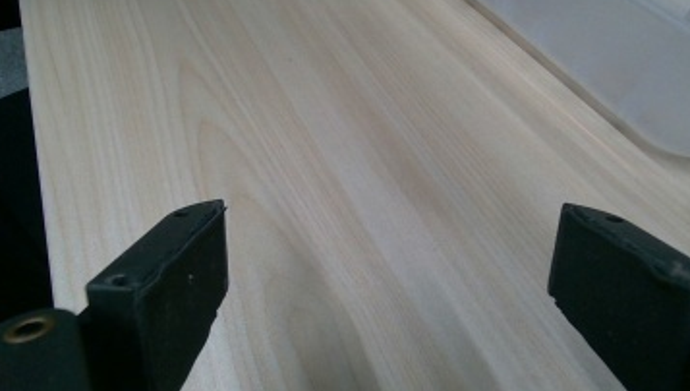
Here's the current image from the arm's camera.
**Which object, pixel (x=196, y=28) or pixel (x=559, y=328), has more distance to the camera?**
Pixel (x=196, y=28).

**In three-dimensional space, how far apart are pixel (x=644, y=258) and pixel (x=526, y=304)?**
Approx. 80 millimetres.

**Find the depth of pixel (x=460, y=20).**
Approx. 212 millimetres.

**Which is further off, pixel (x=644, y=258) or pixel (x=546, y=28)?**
Pixel (x=546, y=28).

